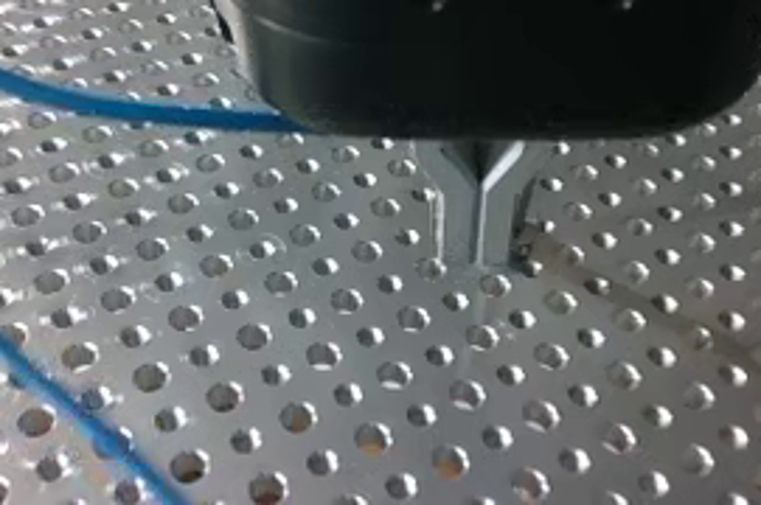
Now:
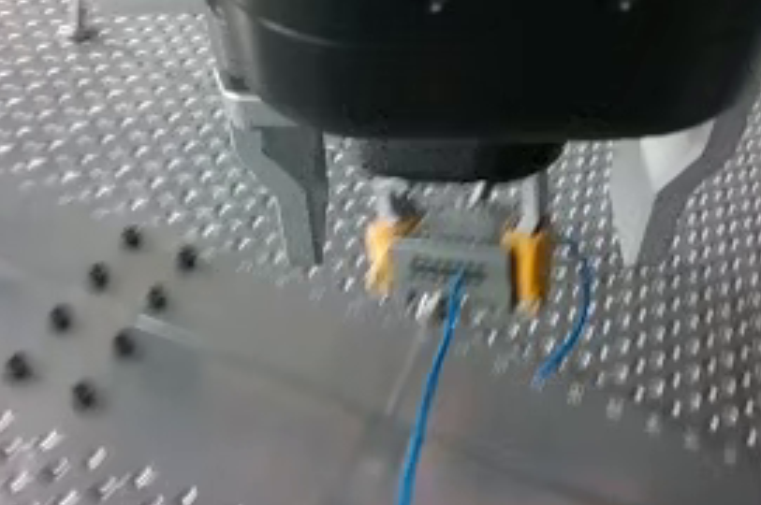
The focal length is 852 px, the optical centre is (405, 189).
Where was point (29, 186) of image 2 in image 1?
out of view
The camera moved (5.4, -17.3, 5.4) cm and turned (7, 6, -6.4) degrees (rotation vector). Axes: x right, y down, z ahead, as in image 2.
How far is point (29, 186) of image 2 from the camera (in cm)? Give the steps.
Same point in image 1: out of view, so can't triangulate
Depth ≈ 44.5 cm
